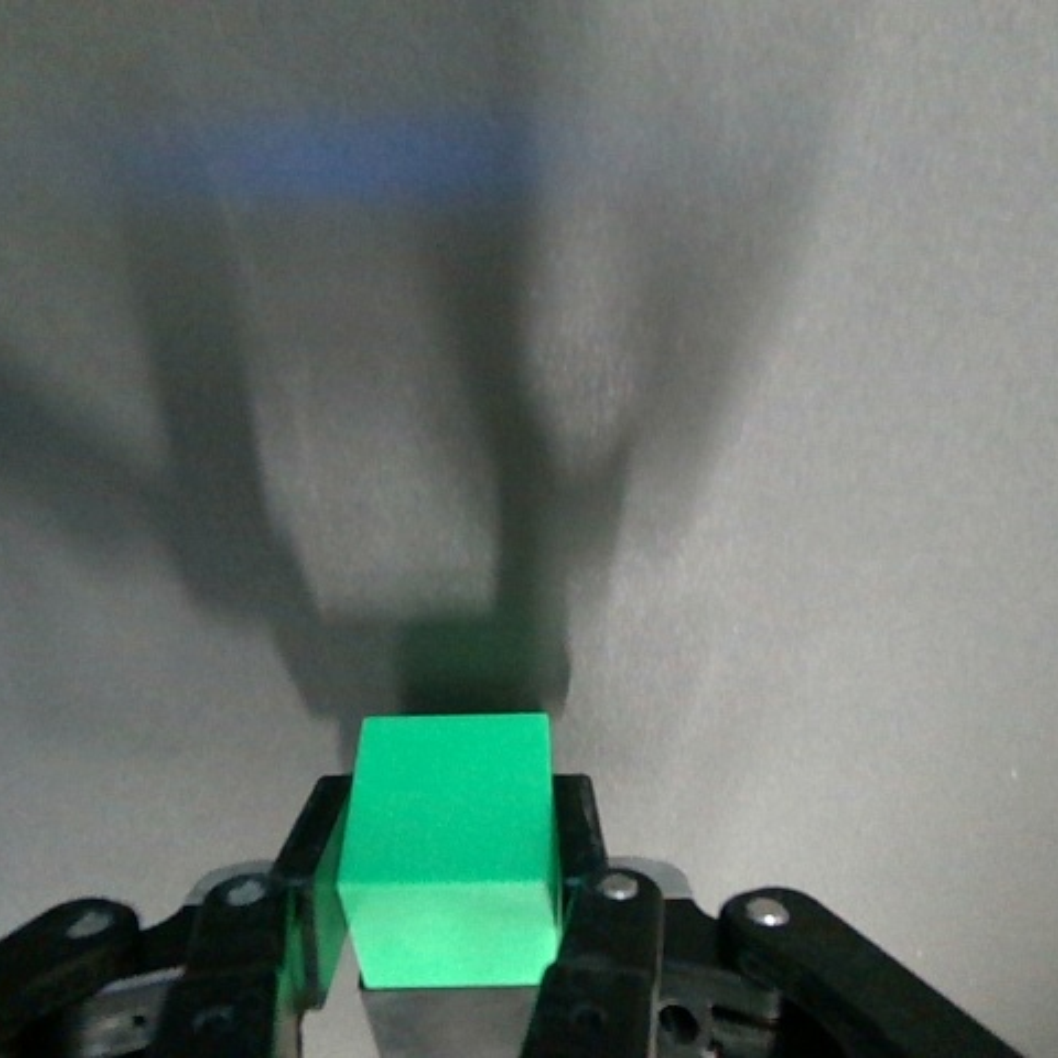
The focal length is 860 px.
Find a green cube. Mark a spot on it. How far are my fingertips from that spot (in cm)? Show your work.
Where the fingertips would meet: pixel (455, 861), depth: about 16.4 cm
Green cube: pixel (446, 882), depth: about 12.8 cm
Ahead = object depth - fingertip depth = 12.8 - 16.4 = -3.6 cm
Right of the fingertips: about 0.1 cm
Down from the fingertips: about -1.1 cm
Straight-line distance = sqrt(ahead^2 + right^2 + down^2) = sqrt((-3.6)^2 + 0.1^2 + (-1.1)^2) = 3.8 cm
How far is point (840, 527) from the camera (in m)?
0.141
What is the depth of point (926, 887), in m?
0.203
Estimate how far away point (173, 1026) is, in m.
0.085
